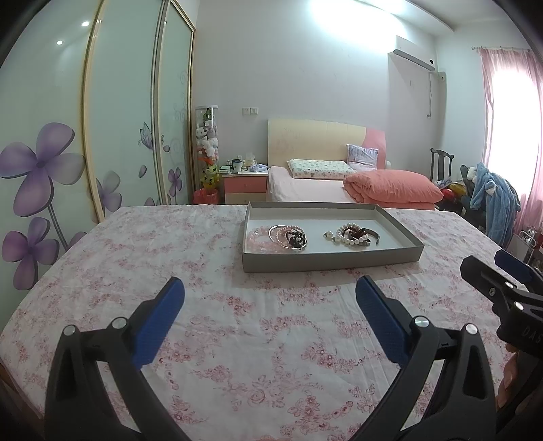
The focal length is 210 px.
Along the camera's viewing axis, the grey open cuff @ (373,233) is 40.0 centimeters out.
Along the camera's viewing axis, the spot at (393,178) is 126.6 centimeters out.
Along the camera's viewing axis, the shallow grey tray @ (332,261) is 29.7 centimeters out.
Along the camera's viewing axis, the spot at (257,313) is 23.2 centimeters out.
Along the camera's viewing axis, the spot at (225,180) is 204.0 centimeters out.
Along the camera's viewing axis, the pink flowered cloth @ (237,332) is 20.6 centimeters out.
